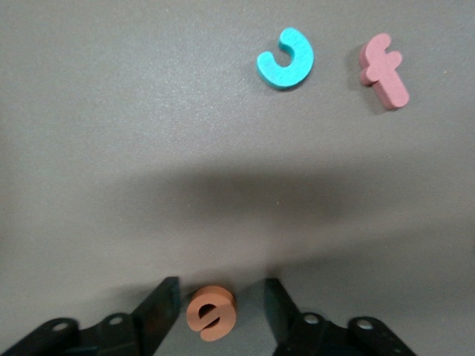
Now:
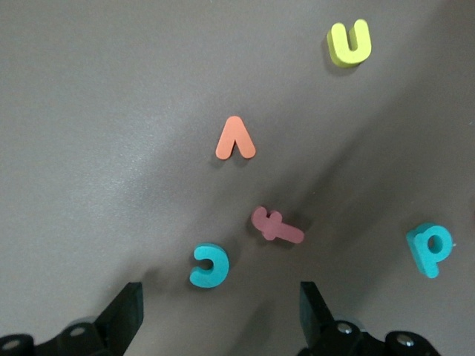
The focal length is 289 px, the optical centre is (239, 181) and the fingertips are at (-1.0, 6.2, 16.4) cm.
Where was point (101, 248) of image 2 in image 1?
out of view
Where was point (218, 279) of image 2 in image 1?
[289, 80]
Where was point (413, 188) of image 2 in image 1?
out of view
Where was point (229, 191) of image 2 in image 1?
out of view
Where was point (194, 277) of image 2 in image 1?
[266, 61]
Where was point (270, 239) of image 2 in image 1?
[371, 78]
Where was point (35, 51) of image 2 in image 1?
out of view
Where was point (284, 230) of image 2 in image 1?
[392, 80]
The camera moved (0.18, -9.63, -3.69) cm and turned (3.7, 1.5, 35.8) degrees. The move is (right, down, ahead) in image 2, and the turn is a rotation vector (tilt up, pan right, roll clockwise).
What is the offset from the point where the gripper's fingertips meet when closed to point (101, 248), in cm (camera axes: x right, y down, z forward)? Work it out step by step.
Same point in image 1: out of view, so can't triangulate
Depth by eye ~ 16.5 cm
Right of the camera = (x - centre x) * depth / focal length = (101 - 239) * 16.5 / 289 = -7.9 cm
Down from the camera = (y - centre y) * depth / focal length = (248 - 181) * 16.5 / 289 = 3.8 cm
From the fingertips = (right, down, depth) - fingertips = (-7.9, 3.8, 16.5) - (-1.0, 6.2, 16.4) = (-6.9, -2.4, 0.1) cm
Is that point where the fingertips would close? no
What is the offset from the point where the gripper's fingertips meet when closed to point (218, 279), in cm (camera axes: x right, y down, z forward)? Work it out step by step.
Same point in image 1: (289, 80)
Lens distortion: small
With the camera's turn undone = (289, 80) rotated by (-3.7, -1.5, -35.8) degrees = (219, 92)
Shift in y = 92 - 279 = -187 px
Pixels from centre = 92 - 181 = -89 px
Depth = (focal length * move down - pixels from centre * move ahead) / shift = (289 * (-9.63) - (-89) * (-3.69)) / (-187) = (-2783.07 - 328.41) / (-187) = -3111.48 / (-187) = 16.6 cm
Right of the camera = (x - centre x) * depth / focal length = (218 - 239) * 16.6 / 289 = -1.2 cm
Down from the camera = (y - centre y) * depth / focal length = (279 - 181) * 16.6 / 289 = 5.6 cm
From the fingertips = (right, down, depth) - fingertips = (-1.2, 5.6, 16.6) - (-1.0, 6.2, 16.4) = (-0.2, -0.6, 0.2) cm
Is that point where the fingertips would close? yes
